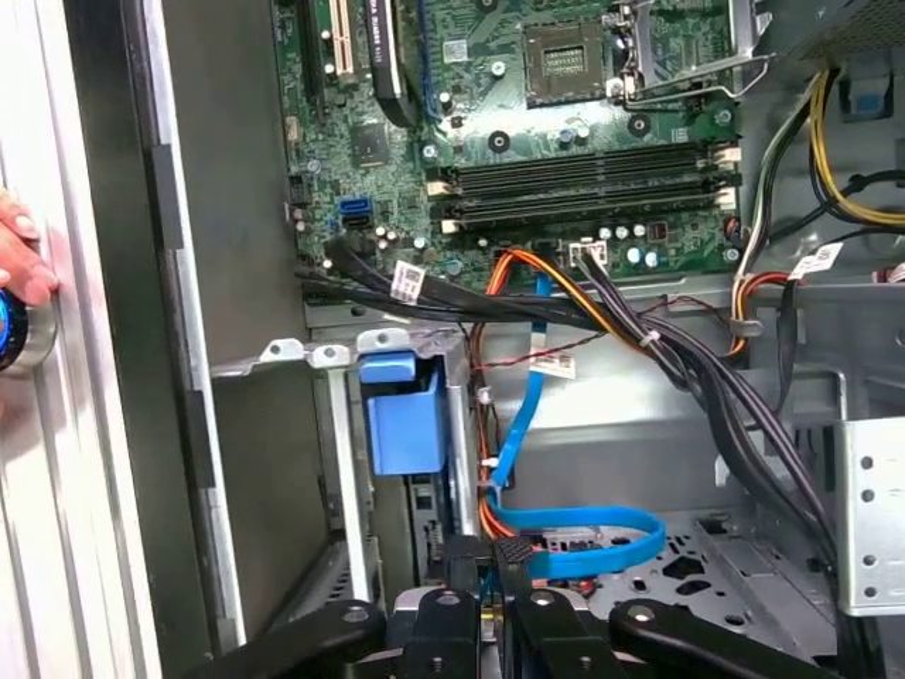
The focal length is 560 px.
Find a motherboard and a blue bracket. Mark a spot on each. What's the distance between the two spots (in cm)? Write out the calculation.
Motherboard: at (460, 130), depth ≈ 30.9 cm
Blue bracket: at (403, 388), depth ≈ 18.6 cm
Difference across the image ≈ 13.4 cm
Depth difference = 30.9 - 18.6 = 12.3 cm
Distance = sqrt(difference across the image^2 + depth difference^2) = sqrt(13.4^2 + 12.3^2) = 18.2 cm
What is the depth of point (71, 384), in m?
0.369
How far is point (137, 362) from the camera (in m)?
0.172
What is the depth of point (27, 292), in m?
0.337
